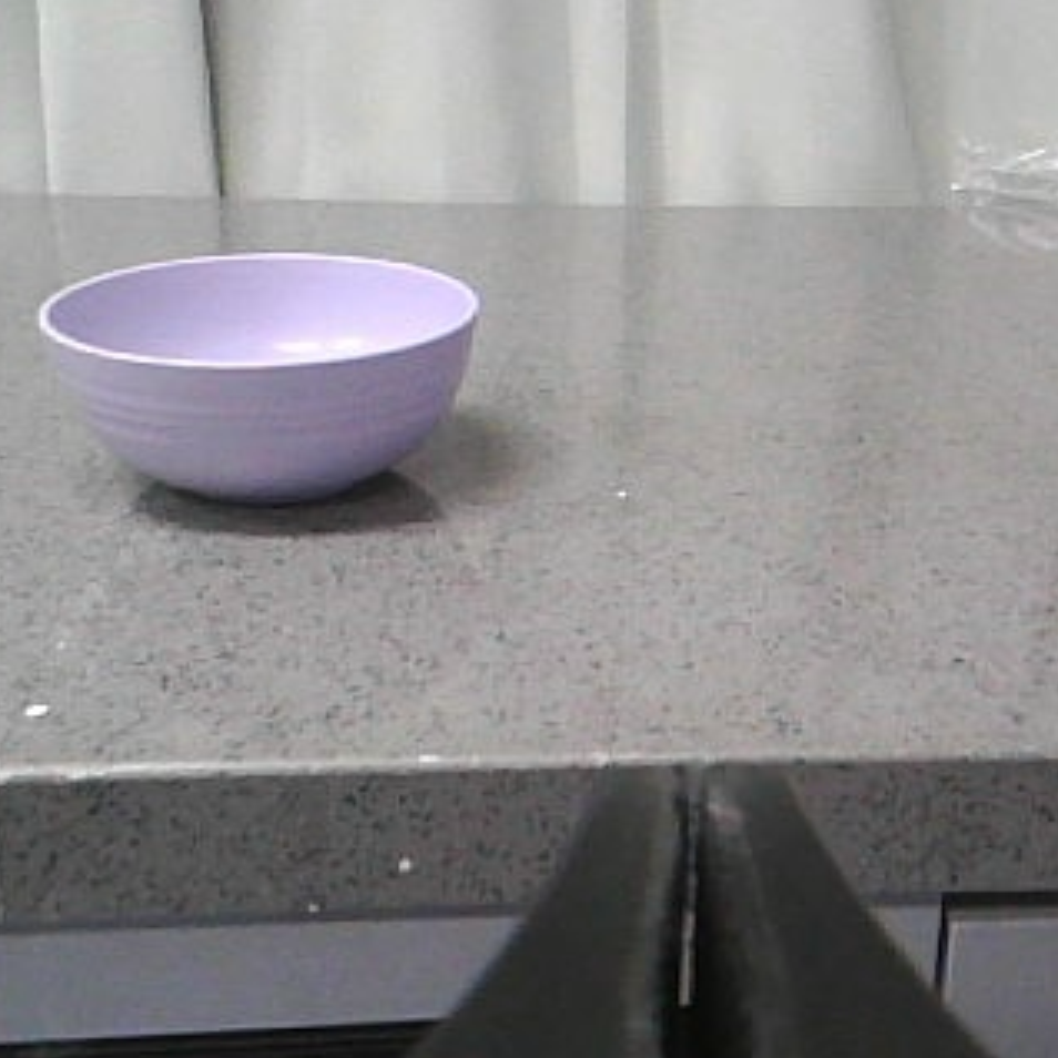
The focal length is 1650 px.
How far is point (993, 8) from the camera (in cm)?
98.5
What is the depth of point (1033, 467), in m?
0.572
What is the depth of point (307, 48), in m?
0.948
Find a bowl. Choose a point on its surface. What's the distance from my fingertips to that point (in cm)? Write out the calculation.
Where the fingertips would meet: pixel (699, 889), depth ~ 12.0 cm
Bowl: pixel (251, 377), depth ~ 46.2 cm
Forward = object depth - fingertip depth = 46.2 - 12.0 = 34.2 cm
Right of the fingertips ~ -12.5 cm
Down from the fingertips ~ -5.8 cm
Total distance = sqrt(forward**2 + right**2 + down**2) = sqrt(34.2**2 + (-12.5)**2 + (-5.8)**2) = 36.9 cm
